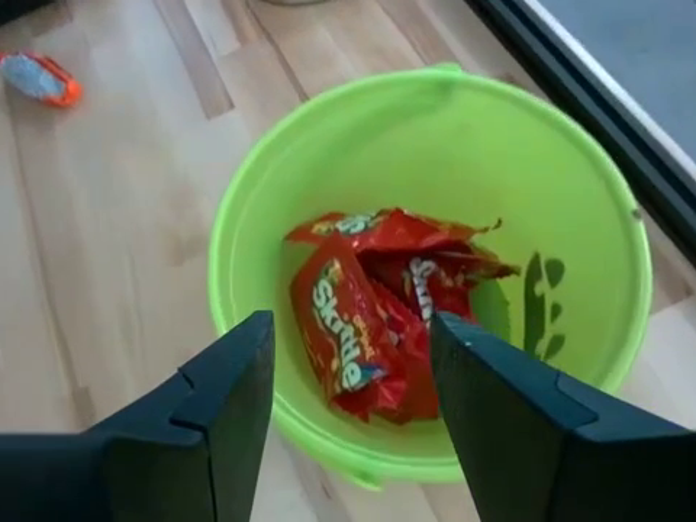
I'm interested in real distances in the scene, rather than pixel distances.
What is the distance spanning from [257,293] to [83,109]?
262mm

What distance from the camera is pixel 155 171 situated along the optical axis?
322 millimetres

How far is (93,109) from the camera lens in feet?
1.148

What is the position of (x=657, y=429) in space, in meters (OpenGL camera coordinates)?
(0.040, -0.022, -0.063)

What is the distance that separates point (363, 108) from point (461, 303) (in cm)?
9.7

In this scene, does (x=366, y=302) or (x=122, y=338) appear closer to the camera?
(x=366, y=302)

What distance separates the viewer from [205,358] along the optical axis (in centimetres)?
7.8

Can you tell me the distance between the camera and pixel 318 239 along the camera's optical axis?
210mm

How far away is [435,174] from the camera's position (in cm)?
22.7

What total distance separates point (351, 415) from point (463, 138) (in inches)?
4.91

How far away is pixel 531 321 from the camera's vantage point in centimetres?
22.9

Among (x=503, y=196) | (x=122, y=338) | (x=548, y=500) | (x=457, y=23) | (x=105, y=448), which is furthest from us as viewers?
(x=457, y=23)

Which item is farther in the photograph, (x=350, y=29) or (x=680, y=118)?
(x=680, y=118)

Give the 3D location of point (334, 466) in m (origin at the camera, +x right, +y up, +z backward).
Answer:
(-0.004, -0.061, -0.140)

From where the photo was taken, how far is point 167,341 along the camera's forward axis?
0.277 meters

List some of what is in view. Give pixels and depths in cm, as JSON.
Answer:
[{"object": "green cup", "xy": [279, 189], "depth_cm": 19.9}, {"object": "orange sweet", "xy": [36, 77], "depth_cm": 34.2}]

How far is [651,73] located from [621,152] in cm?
123.9

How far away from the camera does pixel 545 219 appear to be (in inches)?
8.07
